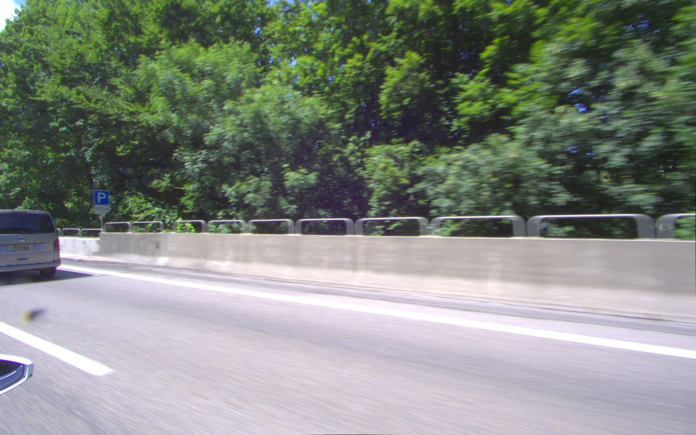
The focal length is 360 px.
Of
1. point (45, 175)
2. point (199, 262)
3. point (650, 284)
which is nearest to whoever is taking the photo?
point (650, 284)

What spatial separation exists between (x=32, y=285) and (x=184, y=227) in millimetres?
10242

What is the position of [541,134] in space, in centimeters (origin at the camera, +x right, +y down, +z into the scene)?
(542, -242, 1002)

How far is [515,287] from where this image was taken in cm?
664

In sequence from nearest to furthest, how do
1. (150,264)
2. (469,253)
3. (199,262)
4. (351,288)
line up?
(469,253) < (351,288) < (199,262) < (150,264)

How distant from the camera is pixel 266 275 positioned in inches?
385

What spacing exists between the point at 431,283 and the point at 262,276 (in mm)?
4785

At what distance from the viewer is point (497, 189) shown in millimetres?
10502

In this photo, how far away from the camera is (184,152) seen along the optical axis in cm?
1924

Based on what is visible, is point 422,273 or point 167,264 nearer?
point 422,273

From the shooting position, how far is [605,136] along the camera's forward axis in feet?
33.4

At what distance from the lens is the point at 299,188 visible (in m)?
15.6

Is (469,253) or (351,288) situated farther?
(351,288)

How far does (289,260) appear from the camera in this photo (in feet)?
31.4

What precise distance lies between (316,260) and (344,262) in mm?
838

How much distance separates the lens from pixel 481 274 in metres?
6.97

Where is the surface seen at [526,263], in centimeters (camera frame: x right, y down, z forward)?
(330, 70, 660)

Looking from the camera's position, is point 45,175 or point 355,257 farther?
point 45,175

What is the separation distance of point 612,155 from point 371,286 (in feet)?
25.6

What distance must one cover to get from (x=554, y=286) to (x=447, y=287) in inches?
74.3

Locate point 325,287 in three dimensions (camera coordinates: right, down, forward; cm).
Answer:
(-55, 145, 849)

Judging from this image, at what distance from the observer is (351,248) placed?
28.2 feet

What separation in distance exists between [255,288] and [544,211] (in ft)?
34.7
